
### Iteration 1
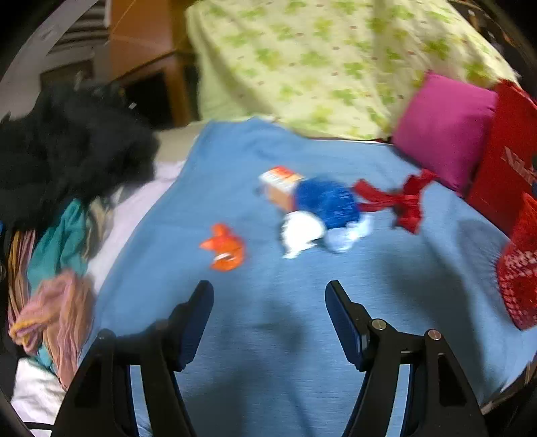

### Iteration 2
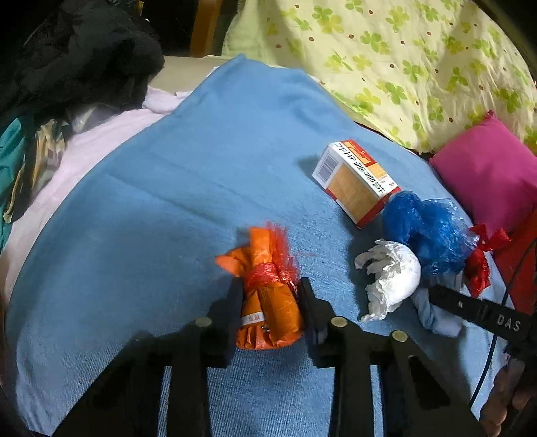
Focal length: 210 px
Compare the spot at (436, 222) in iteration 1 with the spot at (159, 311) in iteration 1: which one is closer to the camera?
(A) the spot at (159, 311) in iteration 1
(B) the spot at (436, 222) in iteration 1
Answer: A
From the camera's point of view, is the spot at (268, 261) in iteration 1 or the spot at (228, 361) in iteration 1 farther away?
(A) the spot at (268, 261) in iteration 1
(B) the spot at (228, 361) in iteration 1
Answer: A
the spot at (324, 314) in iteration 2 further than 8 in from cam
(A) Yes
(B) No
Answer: B
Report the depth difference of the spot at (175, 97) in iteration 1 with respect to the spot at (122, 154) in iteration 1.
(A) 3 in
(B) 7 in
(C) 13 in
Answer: C
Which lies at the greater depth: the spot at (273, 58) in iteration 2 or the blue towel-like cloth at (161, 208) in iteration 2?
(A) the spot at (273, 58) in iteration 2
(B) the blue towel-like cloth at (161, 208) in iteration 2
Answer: A
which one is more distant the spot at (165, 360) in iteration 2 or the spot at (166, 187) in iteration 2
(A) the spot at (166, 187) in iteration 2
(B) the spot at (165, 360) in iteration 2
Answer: A
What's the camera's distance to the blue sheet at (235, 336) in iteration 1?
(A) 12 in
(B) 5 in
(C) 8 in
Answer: C
